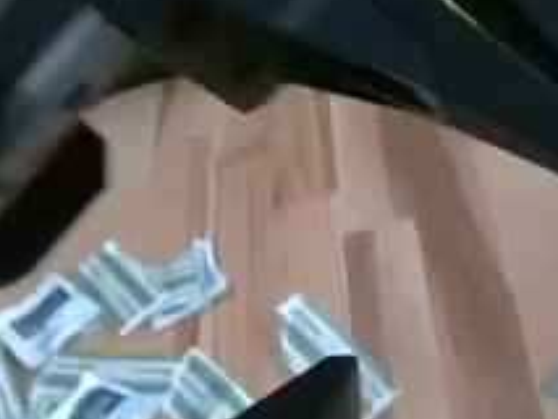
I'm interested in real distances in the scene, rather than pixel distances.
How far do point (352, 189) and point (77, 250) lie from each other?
0.608 feet

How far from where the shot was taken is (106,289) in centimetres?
55.0

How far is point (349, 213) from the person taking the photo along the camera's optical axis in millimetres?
520

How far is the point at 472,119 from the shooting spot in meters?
0.124

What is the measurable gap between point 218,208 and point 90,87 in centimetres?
42.3

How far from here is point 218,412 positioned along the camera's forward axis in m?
0.450

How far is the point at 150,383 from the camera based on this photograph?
48.4 cm

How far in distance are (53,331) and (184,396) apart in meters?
0.111

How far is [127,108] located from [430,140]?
10.26 inches

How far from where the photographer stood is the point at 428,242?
481 millimetres

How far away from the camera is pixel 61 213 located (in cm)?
17.4

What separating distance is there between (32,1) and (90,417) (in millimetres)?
367

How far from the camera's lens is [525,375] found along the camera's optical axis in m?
0.396

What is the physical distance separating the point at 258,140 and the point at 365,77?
478 millimetres

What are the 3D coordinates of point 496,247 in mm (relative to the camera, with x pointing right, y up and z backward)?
(120, -21, -458)

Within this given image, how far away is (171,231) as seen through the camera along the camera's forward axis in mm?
569

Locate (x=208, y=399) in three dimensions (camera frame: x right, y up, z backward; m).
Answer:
(-0.035, -0.100, -0.461)

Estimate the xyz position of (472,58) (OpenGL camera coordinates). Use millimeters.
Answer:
(28, 22, -121)
